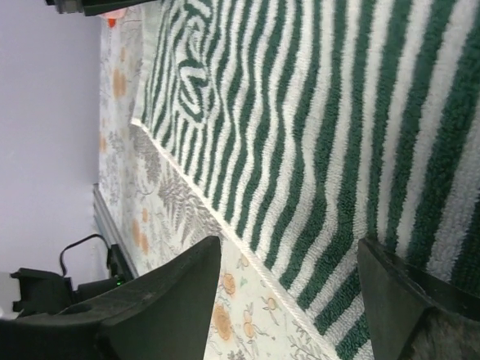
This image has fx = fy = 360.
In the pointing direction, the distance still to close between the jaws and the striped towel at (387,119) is 3.2 centimeters.
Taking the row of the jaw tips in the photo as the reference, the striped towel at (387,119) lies above it.
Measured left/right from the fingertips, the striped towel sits 3.9 centimeters right.
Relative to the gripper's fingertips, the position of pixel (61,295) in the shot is lower.
